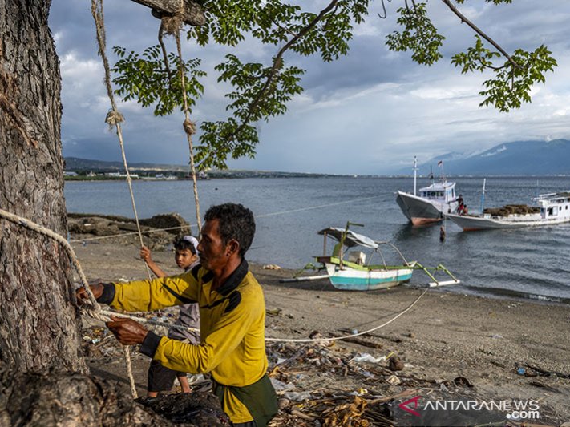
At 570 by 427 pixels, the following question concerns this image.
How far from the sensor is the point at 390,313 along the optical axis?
12.5m

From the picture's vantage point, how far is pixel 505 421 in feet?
12.4

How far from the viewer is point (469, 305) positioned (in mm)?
14715

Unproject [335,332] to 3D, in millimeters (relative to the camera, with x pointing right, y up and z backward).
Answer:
(1015, -2396, -8859)

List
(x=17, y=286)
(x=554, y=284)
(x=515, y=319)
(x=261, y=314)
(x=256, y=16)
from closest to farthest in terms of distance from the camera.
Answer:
(x=17, y=286), (x=261, y=314), (x=256, y=16), (x=515, y=319), (x=554, y=284)

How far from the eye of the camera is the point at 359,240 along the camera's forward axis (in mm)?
15903

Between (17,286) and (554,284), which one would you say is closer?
(17,286)

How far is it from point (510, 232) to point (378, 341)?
30.6 m

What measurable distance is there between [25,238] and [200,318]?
1168 mm

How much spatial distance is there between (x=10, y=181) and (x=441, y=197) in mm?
43838

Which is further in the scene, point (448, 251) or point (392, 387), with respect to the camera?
point (448, 251)

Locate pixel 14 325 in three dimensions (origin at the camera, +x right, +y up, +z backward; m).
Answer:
(-1.33, -0.55, -2.23)

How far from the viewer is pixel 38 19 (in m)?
2.37

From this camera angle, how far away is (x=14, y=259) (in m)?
2.21

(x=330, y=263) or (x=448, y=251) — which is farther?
(x=448, y=251)

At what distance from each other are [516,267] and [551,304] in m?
6.92

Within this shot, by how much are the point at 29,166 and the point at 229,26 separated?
4532mm

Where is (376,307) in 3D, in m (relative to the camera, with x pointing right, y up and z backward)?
(2.78, -2.85, -13.39)

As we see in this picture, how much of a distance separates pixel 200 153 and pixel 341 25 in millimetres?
3394

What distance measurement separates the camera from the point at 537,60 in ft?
18.9

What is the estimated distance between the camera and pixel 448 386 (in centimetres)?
530

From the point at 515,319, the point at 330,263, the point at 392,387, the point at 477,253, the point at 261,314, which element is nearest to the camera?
the point at 261,314

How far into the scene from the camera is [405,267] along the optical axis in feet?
55.2
